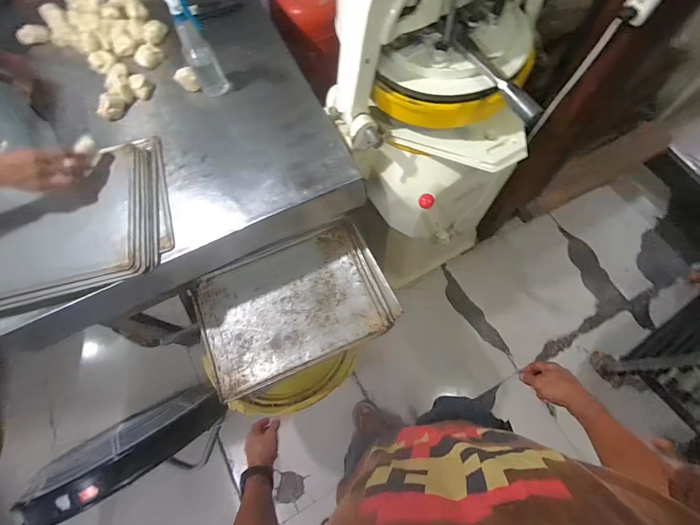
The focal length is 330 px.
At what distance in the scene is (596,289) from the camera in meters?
1.394

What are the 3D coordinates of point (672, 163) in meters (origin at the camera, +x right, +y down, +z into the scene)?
(1.489, -0.456, 1.529)

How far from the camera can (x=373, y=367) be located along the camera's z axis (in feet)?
4.230

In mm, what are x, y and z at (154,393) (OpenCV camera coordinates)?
(-807, 542, 1366)

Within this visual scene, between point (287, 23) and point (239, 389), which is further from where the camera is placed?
point (287, 23)

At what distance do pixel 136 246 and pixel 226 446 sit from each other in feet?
2.873

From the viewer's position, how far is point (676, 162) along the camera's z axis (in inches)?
57.40

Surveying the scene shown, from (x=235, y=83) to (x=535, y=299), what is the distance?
1.391 m

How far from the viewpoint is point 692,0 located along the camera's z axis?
2.004ft

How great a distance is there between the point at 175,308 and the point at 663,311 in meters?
1.972

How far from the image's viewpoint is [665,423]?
1.117 meters

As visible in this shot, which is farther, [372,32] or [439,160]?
[439,160]

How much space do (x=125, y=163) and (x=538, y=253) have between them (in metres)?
1.578

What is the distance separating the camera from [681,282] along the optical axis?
137.7 cm

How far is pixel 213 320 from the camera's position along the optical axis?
2.675 ft

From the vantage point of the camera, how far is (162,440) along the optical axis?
0.819 meters

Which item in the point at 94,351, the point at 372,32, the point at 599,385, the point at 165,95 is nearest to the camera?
the point at 372,32

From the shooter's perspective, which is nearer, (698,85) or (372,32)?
(372,32)

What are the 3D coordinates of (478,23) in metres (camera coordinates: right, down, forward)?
(0.270, -0.503, 0.695)

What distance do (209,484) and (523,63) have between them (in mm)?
1539

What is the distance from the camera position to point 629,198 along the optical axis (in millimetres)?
1468

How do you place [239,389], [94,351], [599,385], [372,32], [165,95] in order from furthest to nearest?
1. [94,351]
2. [599,385]
3. [165,95]
4. [239,389]
5. [372,32]

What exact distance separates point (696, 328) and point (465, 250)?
82.2 cm
